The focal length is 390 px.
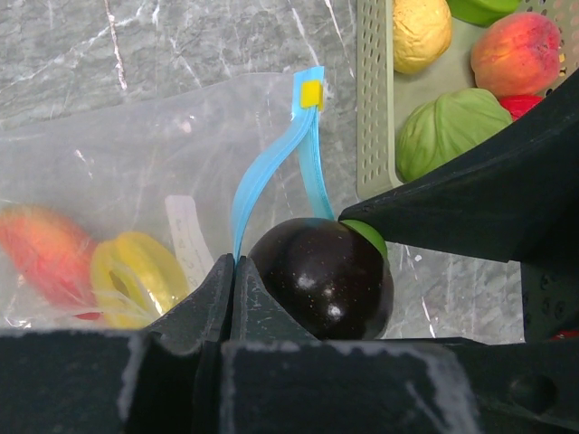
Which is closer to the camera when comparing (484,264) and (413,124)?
(413,124)

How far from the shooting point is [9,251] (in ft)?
0.89

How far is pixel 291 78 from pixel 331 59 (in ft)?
0.16

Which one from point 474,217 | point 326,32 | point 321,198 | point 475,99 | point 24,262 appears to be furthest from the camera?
point 326,32

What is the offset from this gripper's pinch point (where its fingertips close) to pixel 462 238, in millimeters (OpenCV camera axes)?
(92, -9, 22)

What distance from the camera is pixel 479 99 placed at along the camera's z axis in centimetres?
33.8

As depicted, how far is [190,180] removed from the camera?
352 mm

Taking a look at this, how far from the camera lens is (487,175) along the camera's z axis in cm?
14.2

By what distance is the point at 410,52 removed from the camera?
371 mm

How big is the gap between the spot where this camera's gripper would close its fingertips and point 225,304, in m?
0.05

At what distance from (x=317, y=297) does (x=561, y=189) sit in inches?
3.57

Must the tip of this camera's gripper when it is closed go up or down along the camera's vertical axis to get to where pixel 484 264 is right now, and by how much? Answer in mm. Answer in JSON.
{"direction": "down", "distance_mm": 30}

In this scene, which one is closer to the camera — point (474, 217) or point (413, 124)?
point (474, 217)

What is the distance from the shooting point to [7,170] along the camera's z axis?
31.3 centimetres

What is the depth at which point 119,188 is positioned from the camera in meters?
0.34

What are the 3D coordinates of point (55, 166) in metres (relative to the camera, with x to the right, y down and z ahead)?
(-0.205, -0.044, 0.323)

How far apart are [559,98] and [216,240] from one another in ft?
0.90

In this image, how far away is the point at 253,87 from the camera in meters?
0.38

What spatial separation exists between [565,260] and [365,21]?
0.33 meters

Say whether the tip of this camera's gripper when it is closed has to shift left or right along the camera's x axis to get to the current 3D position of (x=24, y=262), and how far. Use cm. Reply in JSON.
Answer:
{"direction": "left", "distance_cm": 17.5}

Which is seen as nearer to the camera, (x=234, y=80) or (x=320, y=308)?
(x=320, y=308)

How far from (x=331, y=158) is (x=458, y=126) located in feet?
0.38

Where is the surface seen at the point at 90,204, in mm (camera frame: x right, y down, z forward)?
(-174, -11, 326)

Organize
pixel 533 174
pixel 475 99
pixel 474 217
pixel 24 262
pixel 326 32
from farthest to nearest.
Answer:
pixel 326 32 > pixel 475 99 > pixel 24 262 > pixel 474 217 > pixel 533 174

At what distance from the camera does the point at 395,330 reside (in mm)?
380

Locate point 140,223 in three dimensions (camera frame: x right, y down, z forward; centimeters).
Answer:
(-13.2, 0.6, 33.5)

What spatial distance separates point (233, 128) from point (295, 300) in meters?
0.26
